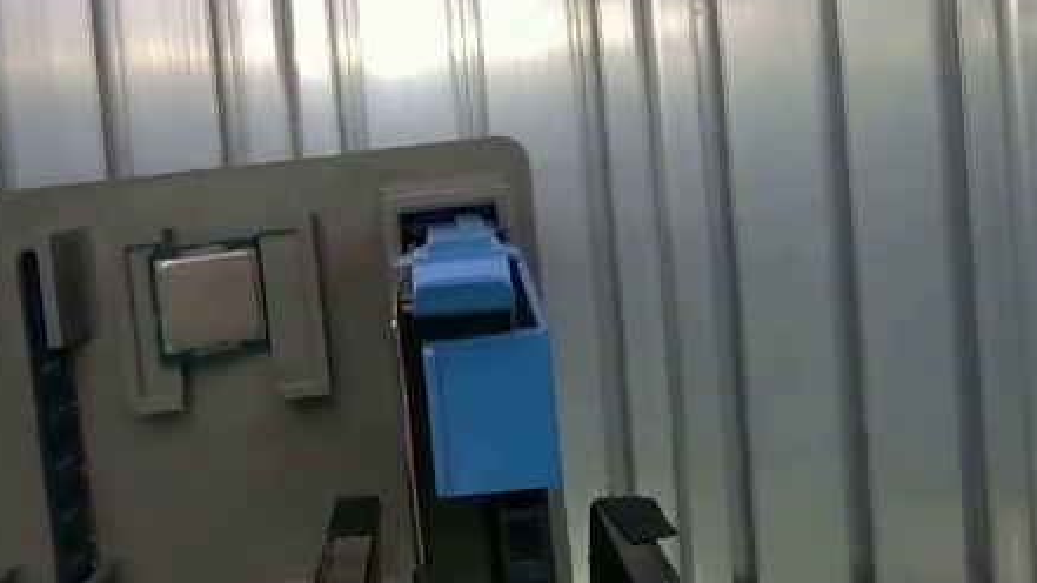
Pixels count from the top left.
Would it be a mistake to say the hard drive @ 480,393 is farther from the camera than the CPU chip @ 210,304? Answer in JSON.
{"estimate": "yes"}
If the box drawn around the CPU chip @ 210,304 is expanded until it covers the hard drive @ 480,393 too, which vertical edge of the box stays where it was, the right or left one? Answer in JSON.
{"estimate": "left"}
Suppose this photo were printed on window glass so it reads correctly from indoors. Seen from indoors, is the CPU chip @ 210,304 to the left or right of the hard drive @ 480,393? Answer in JSON.
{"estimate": "left"}
